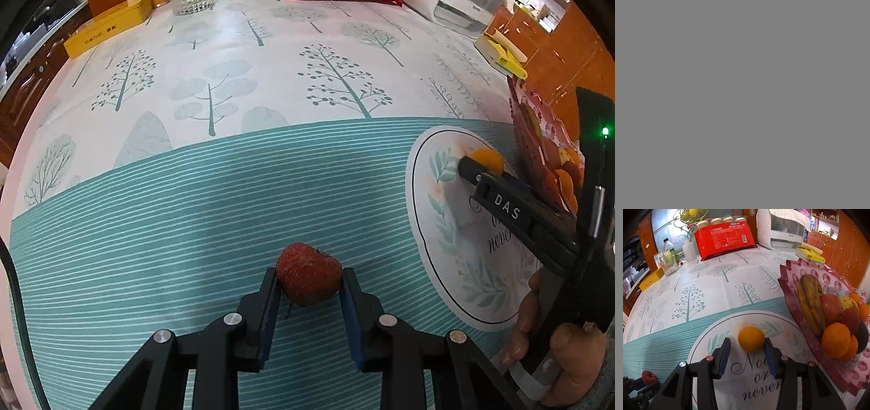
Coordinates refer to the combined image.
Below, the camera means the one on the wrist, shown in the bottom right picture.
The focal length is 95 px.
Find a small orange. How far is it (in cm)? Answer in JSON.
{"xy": [751, 339], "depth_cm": 10.5}
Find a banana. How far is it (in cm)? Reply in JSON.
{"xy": [810, 302], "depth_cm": 9.3}
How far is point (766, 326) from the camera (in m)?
0.142
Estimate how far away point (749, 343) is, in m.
0.105
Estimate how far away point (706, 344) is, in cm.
12.6
